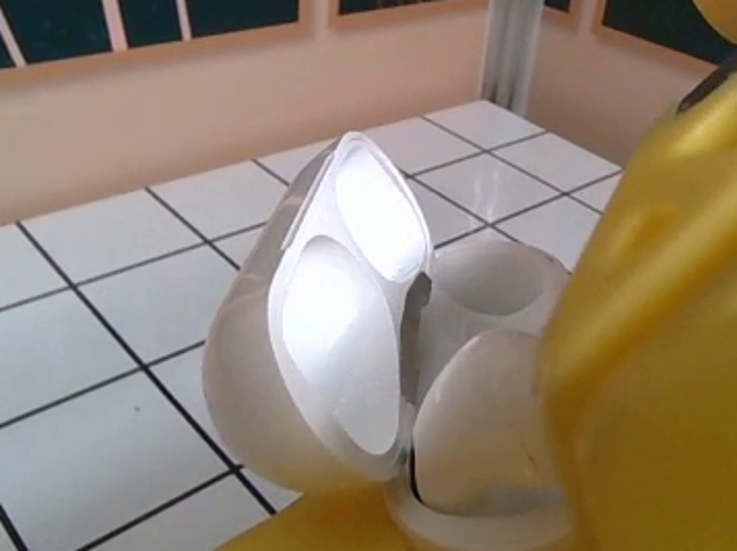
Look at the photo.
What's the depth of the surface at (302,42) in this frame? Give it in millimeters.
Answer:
728 mm
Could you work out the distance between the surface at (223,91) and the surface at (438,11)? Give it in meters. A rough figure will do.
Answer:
0.25 m
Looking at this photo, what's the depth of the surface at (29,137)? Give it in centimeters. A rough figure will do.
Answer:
61 cm
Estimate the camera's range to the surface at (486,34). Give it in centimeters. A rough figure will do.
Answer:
88 cm
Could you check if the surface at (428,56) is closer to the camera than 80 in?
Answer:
yes
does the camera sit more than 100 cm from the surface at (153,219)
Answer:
no
